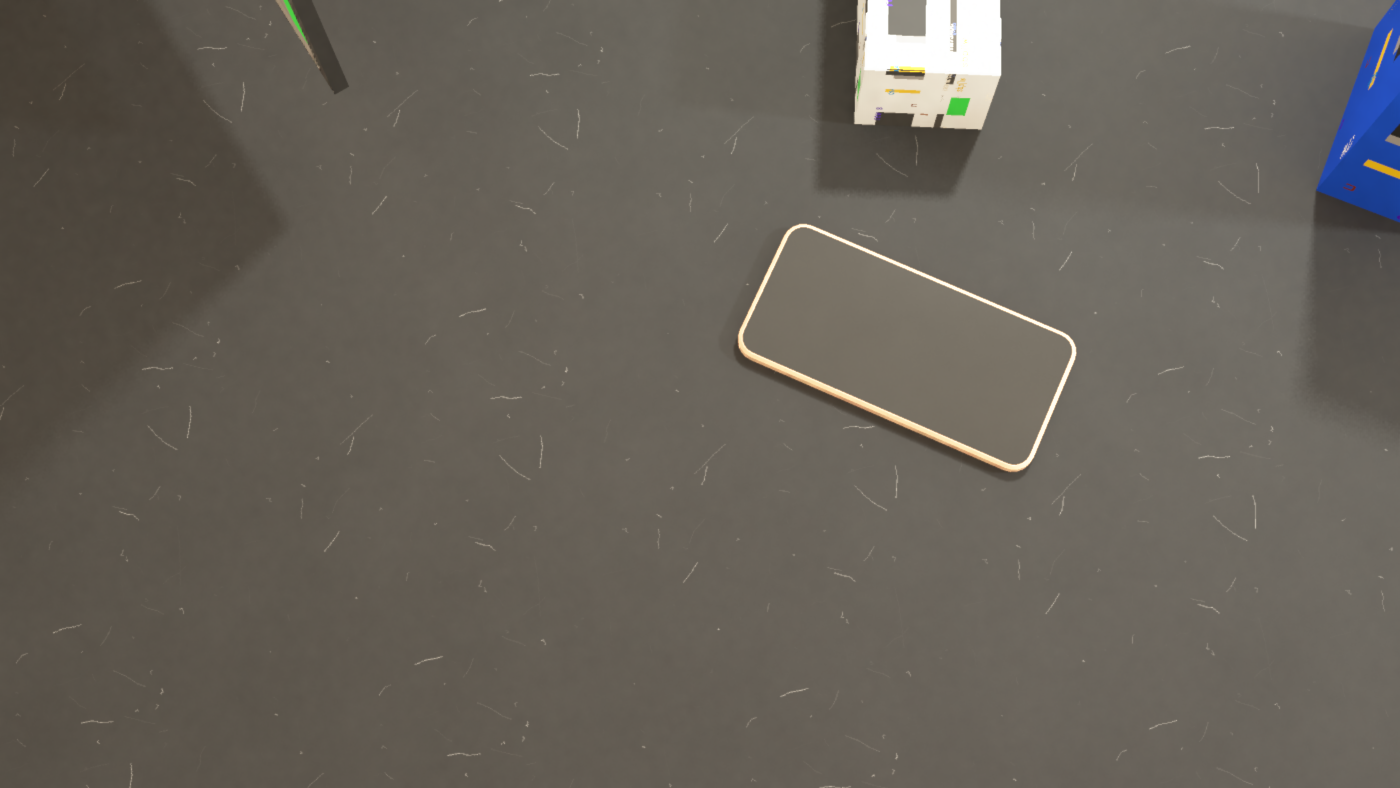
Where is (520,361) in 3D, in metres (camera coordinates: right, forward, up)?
(-0.091, 0.951, 0.016)

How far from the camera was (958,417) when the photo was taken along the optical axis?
0.934 m

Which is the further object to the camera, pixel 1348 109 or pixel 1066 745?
pixel 1348 109

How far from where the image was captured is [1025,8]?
1002mm

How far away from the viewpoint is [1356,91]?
97.3cm

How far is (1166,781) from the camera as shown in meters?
0.895

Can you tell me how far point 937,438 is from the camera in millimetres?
933

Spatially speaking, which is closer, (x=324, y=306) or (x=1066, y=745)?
(x=1066, y=745)

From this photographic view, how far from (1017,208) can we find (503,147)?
27.0 centimetres

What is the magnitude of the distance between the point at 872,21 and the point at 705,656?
32.3cm

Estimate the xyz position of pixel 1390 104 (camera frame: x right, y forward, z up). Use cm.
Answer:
(32.0, 86.9, 13.4)

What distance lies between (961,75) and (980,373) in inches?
5.82

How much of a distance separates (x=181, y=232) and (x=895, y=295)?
1.212ft

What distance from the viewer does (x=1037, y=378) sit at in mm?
939

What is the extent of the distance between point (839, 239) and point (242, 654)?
14.25 inches

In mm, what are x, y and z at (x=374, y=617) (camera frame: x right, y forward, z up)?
(-159, 917, -109)

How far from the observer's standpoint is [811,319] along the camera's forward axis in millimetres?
948

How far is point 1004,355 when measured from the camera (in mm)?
942

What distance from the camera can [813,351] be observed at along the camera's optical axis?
0.943m

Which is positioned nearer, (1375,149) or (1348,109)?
(1375,149)

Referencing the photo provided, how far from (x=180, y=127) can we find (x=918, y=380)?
0.408 meters
